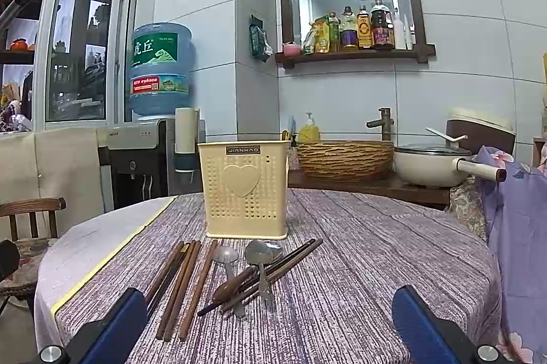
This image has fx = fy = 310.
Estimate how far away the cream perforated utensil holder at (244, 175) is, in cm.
49.9
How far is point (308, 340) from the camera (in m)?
0.232
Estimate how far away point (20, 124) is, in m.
0.878
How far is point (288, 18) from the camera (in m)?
1.382
